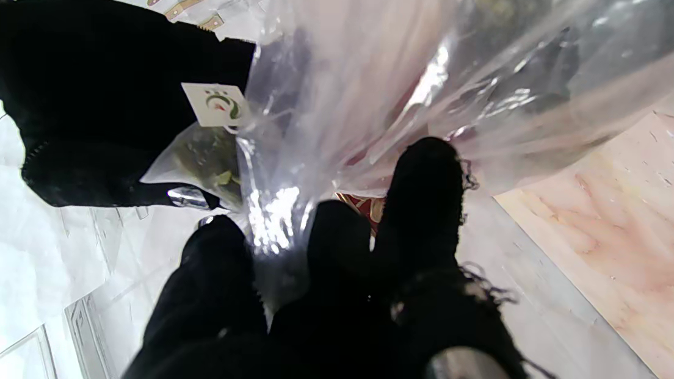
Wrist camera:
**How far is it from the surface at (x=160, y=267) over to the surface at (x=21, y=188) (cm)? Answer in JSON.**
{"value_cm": 36.7}

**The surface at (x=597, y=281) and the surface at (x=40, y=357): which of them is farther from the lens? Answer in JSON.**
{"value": "surface at (x=40, y=357)"}

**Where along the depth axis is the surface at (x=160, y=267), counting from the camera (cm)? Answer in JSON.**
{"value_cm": 54.1}

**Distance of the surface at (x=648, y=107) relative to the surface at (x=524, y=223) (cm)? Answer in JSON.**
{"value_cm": 30.4}

